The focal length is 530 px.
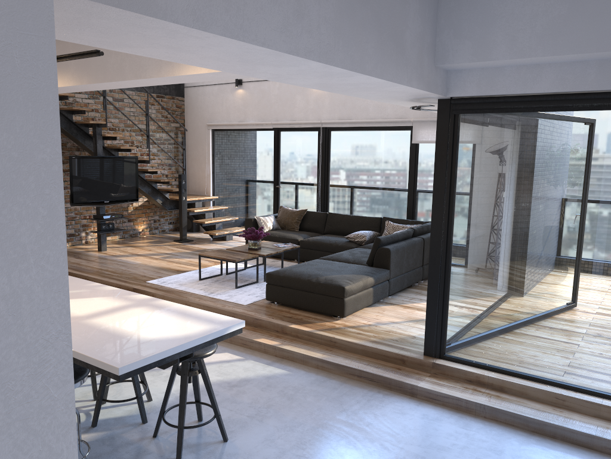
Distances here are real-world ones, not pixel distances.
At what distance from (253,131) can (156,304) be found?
22.9 feet

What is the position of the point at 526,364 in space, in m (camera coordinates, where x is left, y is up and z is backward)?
(-1.65, -0.95, -3.94)

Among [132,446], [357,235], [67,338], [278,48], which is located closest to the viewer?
[67,338]

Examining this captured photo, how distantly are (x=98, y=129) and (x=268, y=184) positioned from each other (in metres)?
3.03

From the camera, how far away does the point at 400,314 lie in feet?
17.9

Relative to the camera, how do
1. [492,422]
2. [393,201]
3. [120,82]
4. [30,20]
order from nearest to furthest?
[30,20] < [492,422] < [120,82] < [393,201]

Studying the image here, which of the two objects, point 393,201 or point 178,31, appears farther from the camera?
point 393,201

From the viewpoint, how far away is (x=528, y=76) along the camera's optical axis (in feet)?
11.6

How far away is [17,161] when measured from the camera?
613 millimetres

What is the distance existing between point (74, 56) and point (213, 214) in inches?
304

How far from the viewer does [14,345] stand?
2.08 ft

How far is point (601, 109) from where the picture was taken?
3.38 metres

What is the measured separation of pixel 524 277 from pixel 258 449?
2.24m

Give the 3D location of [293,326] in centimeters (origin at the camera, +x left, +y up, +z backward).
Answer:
(12, -84, -502)

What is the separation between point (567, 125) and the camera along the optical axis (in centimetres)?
359

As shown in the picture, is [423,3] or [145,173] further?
[145,173]

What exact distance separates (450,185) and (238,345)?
8.08 ft

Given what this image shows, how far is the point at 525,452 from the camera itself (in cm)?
332

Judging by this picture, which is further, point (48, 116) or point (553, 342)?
point (553, 342)

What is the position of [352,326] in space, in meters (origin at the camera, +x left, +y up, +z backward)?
(-0.45, -0.85, -5.05)

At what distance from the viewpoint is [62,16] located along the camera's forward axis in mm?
1708

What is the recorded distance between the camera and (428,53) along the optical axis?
352 cm

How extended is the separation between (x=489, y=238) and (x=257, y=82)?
21.6ft
